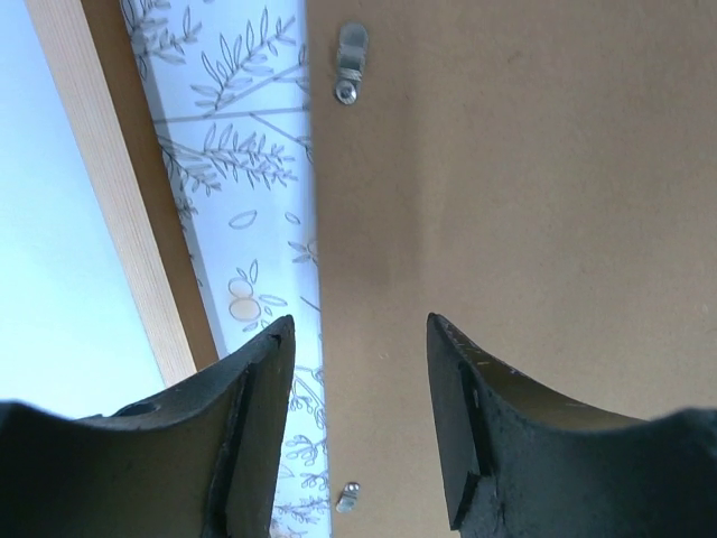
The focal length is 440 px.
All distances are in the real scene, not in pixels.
How far is the spot at pixel (55, 346) to the spot at pixel (52, 484)?

The Euclidean distance from the spot at pixel (55, 346) to the spot at pixel (52, 484) measures 185 millimeters.

How far is the spot at pixel (683, 103) to the spot at pixel (378, 345)?

The Euclidean distance from the spot at pixel (683, 103) to the spot at pixel (378, 345) measures 138 millimeters.

How far is the spot at pixel (391, 210) to the spot at pixel (454, 297)?

The Euclidean distance from the spot at pixel (391, 210) to the spot at pixel (454, 297) measures 45 millimeters.

how far away is the spot at pixel (391, 210) from the camera in this shot

In camera coordinates, the spot at pixel (391, 210) has a depth of 158 millimeters.

distance camera the spot at pixel (43, 267)

The spot at pixel (43, 267) appears at a camera distance of 171 millimeters.

depth check: the spot at pixel (683, 103) beyond the spot at pixel (55, 346)?

nope

what is distance of the spot at pixel (52, 484) to the camera

From the lens, the spot at pixel (52, 484) is about 39 millimeters away.

